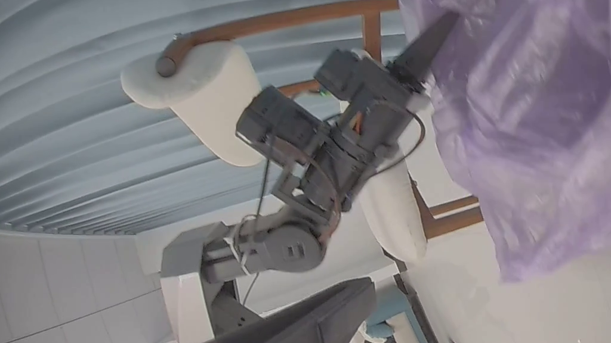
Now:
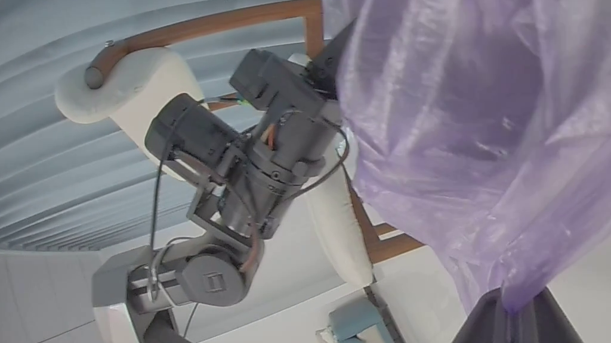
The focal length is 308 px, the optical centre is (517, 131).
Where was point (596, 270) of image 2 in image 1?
out of view
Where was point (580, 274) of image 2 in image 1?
out of view
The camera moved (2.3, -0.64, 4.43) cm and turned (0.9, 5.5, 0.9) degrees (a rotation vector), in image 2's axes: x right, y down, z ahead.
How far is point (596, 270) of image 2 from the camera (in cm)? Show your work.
In image 1: out of view, so can't triangulate
Depth ≈ 63.6 cm
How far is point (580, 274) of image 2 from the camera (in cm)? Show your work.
In image 1: out of view, so can't triangulate
Depth ≈ 67.1 cm
